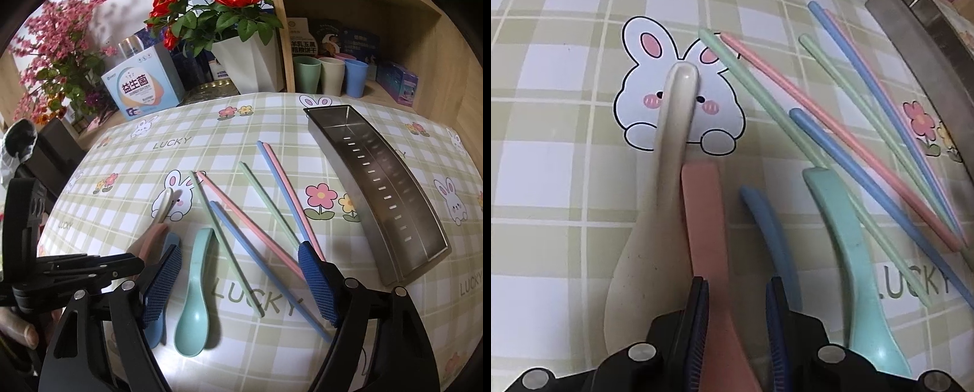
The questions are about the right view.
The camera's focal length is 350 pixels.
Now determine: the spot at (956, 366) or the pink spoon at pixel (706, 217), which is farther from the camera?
The spot at (956, 366).
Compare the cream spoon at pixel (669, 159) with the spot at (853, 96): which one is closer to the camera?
The cream spoon at pixel (669, 159).
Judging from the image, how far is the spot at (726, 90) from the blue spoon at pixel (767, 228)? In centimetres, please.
8.4 cm.
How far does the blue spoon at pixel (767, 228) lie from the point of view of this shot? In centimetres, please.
16.8 cm.
